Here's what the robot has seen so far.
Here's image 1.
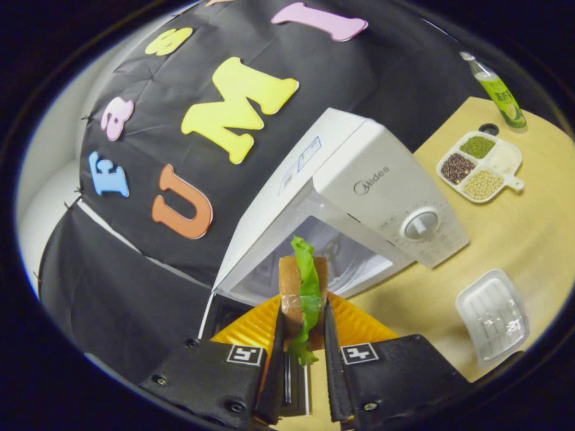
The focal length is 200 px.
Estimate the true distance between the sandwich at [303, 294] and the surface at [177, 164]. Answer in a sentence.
Measured point to point, the sandwich at [303, 294] and the surface at [177, 164] are 71.9 cm apart.
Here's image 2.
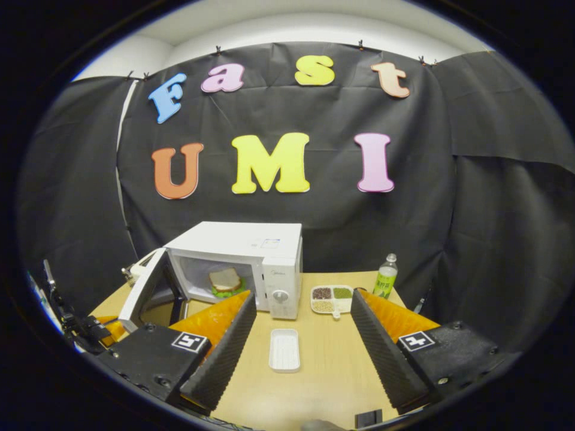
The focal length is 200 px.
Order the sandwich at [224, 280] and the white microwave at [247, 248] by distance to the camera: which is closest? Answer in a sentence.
Checking the sandwich at [224, 280] against the white microwave at [247, 248], the one with less depth is the white microwave.
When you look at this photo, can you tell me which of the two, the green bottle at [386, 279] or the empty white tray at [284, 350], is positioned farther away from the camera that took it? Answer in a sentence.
Of the green bottle at [386, 279] and the empty white tray at [284, 350], the one sitting further away is the green bottle.
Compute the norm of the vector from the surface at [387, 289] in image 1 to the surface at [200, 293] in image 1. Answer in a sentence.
The vector from the surface at [387, 289] in image 1 to the surface at [200, 293] in image 1 has a length of 70.0 cm.
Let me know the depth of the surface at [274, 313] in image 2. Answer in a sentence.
The surface at [274, 313] in image 2 appears at a camera distance of 47.7 cm.
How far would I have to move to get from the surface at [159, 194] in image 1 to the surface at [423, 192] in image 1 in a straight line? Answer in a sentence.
Between the surface at [159, 194] in image 1 and the surface at [423, 192] in image 1, the distance is 89.0 cm.
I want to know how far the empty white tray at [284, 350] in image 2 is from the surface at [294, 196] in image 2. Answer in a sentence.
Measured point to point, the empty white tray at [284, 350] in image 2 and the surface at [294, 196] in image 2 are 67.8 cm apart.
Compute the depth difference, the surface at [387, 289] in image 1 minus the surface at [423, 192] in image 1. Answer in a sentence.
Compared with the surface at [423, 192] in image 1, the surface at [387, 289] in image 1 is farther from the lens by 14.8 cm.
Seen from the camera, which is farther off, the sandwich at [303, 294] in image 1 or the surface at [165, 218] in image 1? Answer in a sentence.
Of the sandwich at [303, 294] in image 1 and the surface at [165, 218] in image 1, the camera is farther from the surface at [165, 218] in image 1.
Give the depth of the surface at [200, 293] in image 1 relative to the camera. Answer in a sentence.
The camera is separated from the surface at [200, 293] in image 1 by 67.2 cm.
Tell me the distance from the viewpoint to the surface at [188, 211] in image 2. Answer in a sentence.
The surface at [188, 211] in image 2 is at a depth of 88.9 cm.
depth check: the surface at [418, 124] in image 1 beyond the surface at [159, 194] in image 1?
No
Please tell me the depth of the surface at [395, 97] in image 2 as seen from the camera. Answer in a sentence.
In camera coordinates, the surface at [395, 97] in image 2 has a depth of 63.7 cm.
